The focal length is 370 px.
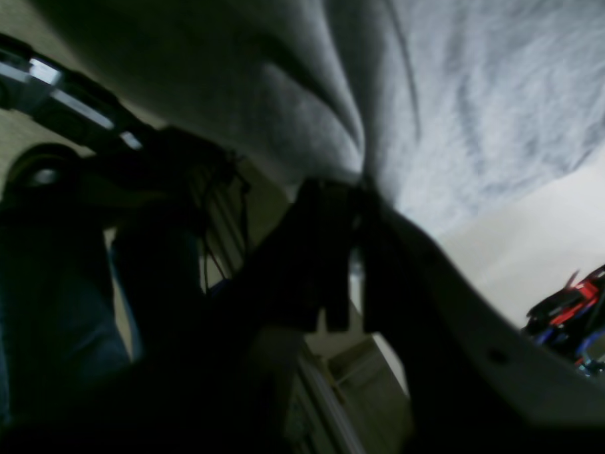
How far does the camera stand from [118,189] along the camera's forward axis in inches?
35.19

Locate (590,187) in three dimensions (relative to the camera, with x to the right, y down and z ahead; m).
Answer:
(0.261, -0.036, 0.299)

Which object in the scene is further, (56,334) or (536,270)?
(56,334)

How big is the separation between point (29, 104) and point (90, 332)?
17.92 inches

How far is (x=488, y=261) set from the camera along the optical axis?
30.6 cm

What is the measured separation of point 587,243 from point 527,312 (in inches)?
6.30

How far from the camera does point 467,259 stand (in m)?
0.28

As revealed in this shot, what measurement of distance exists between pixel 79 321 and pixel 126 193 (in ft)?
1.19

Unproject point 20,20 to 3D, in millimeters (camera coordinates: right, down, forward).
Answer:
(-479, -355, 690)

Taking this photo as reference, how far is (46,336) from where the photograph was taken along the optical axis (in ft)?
1.92

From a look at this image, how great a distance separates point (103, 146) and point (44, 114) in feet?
0.37

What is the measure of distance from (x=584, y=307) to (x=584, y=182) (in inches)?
14.55

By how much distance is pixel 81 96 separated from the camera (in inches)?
30.33

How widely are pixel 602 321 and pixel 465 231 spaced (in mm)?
572

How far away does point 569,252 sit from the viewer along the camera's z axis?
0.42m

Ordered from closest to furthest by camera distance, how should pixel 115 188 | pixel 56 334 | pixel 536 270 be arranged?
1. pixel 536 270
2. pixel 56 334
3. pixel 115 188

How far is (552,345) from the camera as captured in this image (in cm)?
61.7

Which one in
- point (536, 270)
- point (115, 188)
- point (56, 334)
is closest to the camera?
point (536, 270)

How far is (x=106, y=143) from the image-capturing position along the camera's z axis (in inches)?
33.47

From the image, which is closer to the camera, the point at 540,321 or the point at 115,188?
the point at 540,321

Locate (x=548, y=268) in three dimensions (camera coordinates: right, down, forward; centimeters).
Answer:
(31.0, 5.2, 42.2)

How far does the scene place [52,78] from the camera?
732 millimetres
